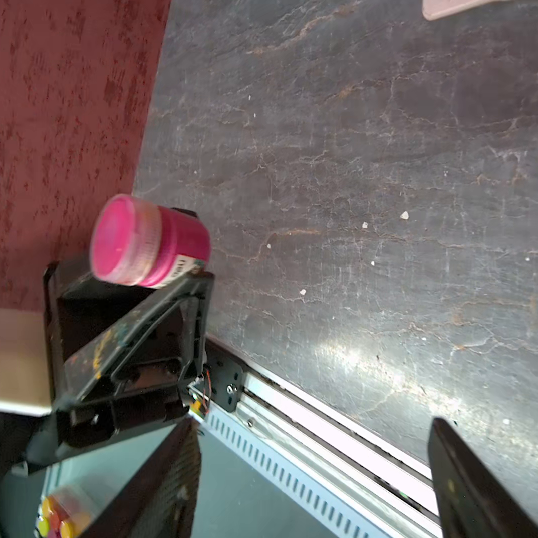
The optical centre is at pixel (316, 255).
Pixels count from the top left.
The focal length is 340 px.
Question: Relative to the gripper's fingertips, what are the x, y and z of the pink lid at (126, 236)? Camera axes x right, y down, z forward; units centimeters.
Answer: (-7.1, -5.5, 3.0)

